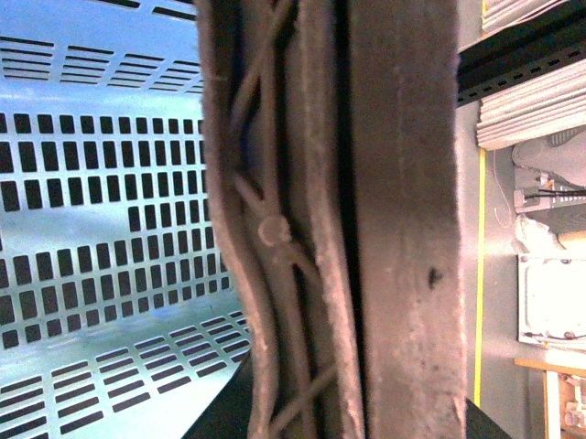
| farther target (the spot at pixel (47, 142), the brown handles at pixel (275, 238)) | the spot at pixel (47, 142) |
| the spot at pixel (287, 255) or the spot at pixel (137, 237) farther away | the spot at pixel (137, 237) |
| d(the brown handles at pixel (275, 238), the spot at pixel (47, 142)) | 9.8 inches |
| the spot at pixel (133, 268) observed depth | 11.8 inches |
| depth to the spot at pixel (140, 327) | 12.0 inches |
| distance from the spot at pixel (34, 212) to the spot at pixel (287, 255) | 9.9 inches |
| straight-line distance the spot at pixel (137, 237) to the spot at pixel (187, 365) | 4.3 inches |
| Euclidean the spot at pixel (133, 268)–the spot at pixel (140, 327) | 2.0 inches |
